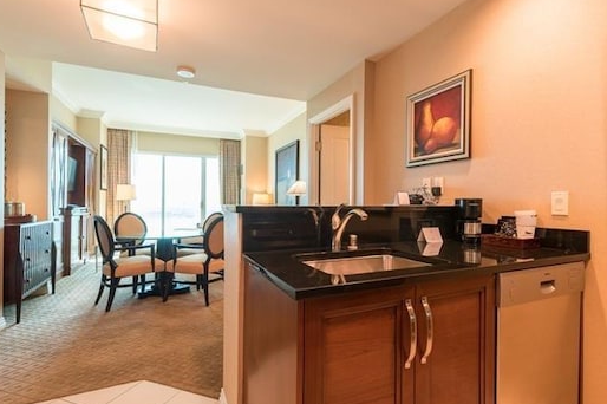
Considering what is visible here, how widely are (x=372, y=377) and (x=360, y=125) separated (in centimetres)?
232

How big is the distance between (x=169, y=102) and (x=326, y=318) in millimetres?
5372

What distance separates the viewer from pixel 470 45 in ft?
6.65

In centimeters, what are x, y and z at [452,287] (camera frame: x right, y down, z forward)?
(53, 31, 113)

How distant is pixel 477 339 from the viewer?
3.89 ft

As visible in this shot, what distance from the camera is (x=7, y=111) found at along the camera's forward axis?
12.3 feet

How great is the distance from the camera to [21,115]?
12.5 feet

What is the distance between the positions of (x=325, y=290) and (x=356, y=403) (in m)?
0.38

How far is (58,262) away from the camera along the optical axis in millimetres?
4215

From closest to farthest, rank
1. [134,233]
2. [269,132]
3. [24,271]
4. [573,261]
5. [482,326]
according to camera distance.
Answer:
[482,326] < [573,261] < [24,271] < [134,233] < [269,132]

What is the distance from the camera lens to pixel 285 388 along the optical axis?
0.93 m

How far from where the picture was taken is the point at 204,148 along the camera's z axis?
749cm

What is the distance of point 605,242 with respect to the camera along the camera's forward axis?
1.39 m

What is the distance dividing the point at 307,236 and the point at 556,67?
144cm

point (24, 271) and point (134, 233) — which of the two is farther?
point (134, 233)

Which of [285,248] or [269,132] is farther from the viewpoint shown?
[269,132]

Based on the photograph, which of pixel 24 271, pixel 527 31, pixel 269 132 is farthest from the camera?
pixel 269 132

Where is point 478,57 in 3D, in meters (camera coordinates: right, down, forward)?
(1.05, -0.86, 1.97)

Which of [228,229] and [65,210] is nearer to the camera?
[228,229]

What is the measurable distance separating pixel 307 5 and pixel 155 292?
3.37 metres

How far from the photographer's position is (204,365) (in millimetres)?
2176

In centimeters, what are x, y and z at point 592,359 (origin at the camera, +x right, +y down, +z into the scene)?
(130, 71, 141)

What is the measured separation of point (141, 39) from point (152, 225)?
5822 millimetres
